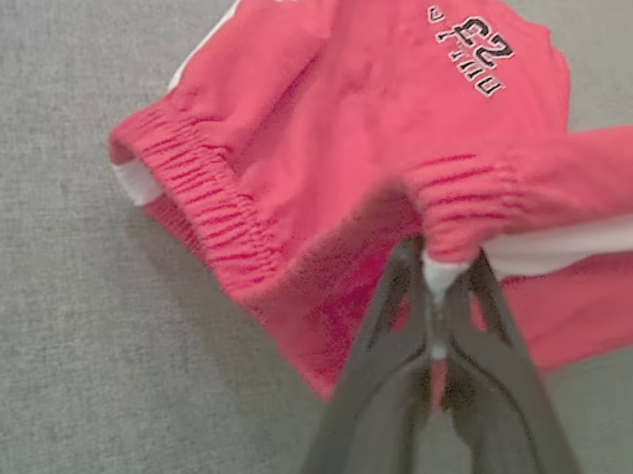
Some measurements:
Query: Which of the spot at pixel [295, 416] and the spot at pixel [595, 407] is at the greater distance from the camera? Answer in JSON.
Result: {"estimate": "spot at pixel [595, 407]"}
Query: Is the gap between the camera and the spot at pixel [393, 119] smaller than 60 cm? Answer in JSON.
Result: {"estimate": true}
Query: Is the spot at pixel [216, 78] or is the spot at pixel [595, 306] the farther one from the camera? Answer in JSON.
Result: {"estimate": "spot at pixel [216, 78]"}
